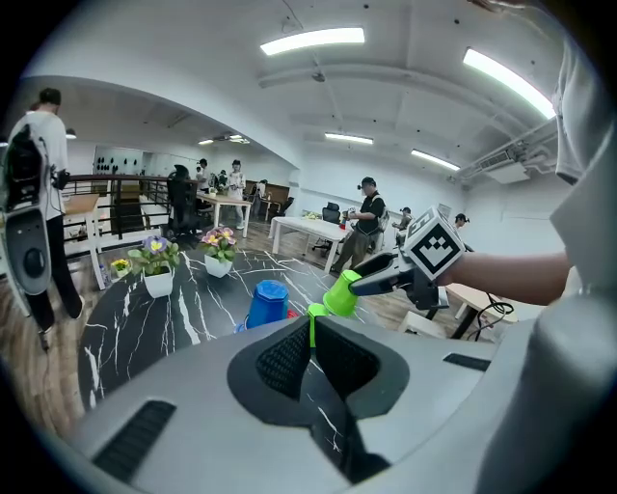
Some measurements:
Distance between the spot at pixel column 354, row 292 and the spot at pixel column 250, row 177 please
In feet, please.
19.2 feet
Checking: how far is the spot at pixel column 410, row 197 from the spot at pixel column 299, row 115, in feet?
12.9 feet
Order the spot at pixel column 320, row 233 and the spot at pixel column 250, row 177 by distance to the camera: which is closest?
the spot at pixel column 320, row 233
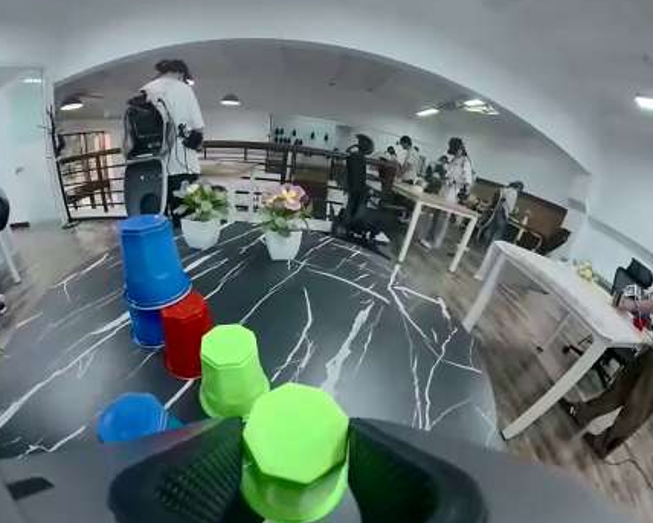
Distance between the spot at pixel column 508, row 253 and the spot at pixel column 493, row 234 please
In feet, please.
10.9 feet
Checking: how far is the spot at pixel column 118, row 273 from the spot at pixel column 135, row 269, in feet?
0.9 feet
Order the spot at pixel column 122, row 386 and the spot at pixel column 90, row 333 by distance to the camera: which is closest?
the spot at pixel column 122, row 386
